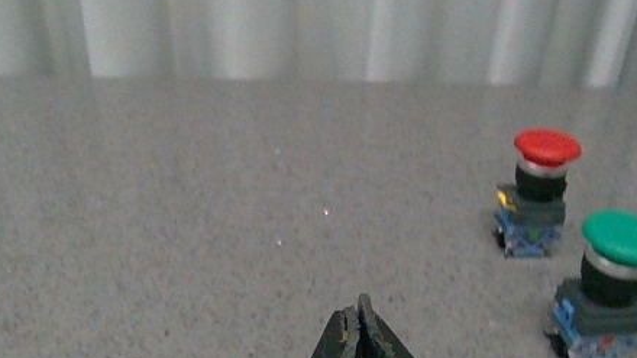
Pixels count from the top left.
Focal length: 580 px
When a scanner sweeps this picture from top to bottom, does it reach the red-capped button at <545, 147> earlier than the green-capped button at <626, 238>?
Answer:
yes
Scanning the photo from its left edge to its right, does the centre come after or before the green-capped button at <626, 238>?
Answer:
before
